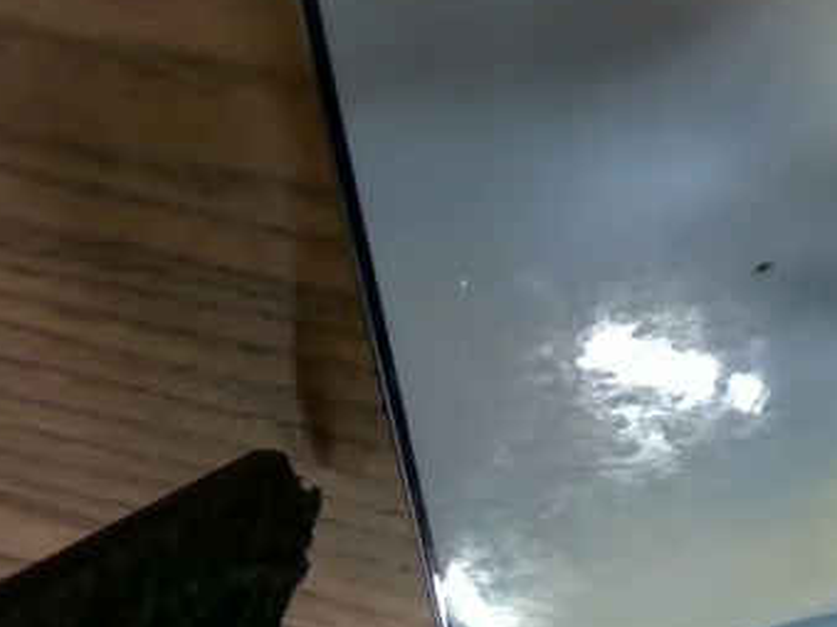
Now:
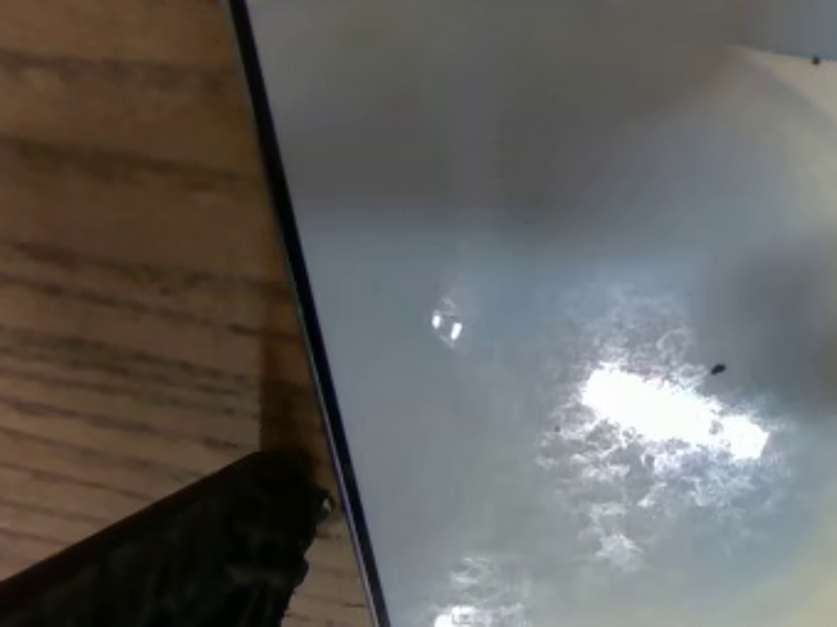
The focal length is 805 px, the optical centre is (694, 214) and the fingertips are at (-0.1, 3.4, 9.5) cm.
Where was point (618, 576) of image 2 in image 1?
[655, 479]
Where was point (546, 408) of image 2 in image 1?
[589, 306]
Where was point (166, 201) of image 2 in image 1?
[206, 97]
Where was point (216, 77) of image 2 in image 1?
out of view
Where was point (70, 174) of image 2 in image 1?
[110, 69]
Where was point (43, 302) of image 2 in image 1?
[84, 202]
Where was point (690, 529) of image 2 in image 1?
[728, 432]
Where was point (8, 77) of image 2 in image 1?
out of view
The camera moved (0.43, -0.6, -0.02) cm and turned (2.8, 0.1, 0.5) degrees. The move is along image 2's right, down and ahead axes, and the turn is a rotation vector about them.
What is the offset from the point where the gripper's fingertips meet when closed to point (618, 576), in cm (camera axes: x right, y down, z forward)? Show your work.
Same point in image 1: (655, 479)
Lens distortion: small
With the camera's turn undone = (655, 479) rotated by (-2.8, -0.1, -0.5) degrees = (655, 524)
Disparity in y = 524 - 576 = -52 px
Pixels from centre = 524 - 214 = 310 px
Depth = (focal length * move down - pixels from centre * move ahead) / disparity = (805 * (-0.6) - 310 * (-0.02)) / (-52) = (-483 - (-6.2)) / (-52) = -476.8 / (-52) = 9.2 cm
Right of the camera = (x - centre x) * depth / focal length = (618 - 694) * 9.2 / 805 = -0.9 cm
Down from the camera = (y - centre y) * depth / focal length = (576 - 214) * 9.2 / 805 = 4.1 cm
From the fingertips = (right, down, depth) - fingertips = (-0.9, 4.1, 9.2) - (-0.1, 3.4, 9.5) = (-0.8, 0.7, -0.3) cm
Between the fingers? yes
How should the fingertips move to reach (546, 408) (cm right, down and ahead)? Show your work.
Same point in image 1: (589, 306)
Lens distortion: small
With the camera's turn undone = (589, 306) rotated by (-2.8, -0.1, -0.5) degrees = (588, 347)
Disparity in y = 347 - 408 = -61 px
Pixels from centre = 347 - 214 = 133 px
Depth = (focal length * move down - pixels from centre * move ahead) / disparity = (805 * (-0.6) - 133 * (-0.02)) / (-61) = (-483 - (-2.66)) / (-61) = -480.34 / (-61) = 7.9 cm
Right of the camera = (x - centre x) * depth / focal length = (546 - 694) * 7.9 / 805 = -1.5 cm
Down from the camera = (y - centre y) * depth / focal length = (408 - 214) * 7.9 / 805 = 1.9 cm
From the fingertips = (right, down, depth) - fingertips = (-1.5, 1.9, 7.9) - (-0.1, 3.4, 9.5) = (-1.4, -1.5, -1.6) cm
Between the fingers? no
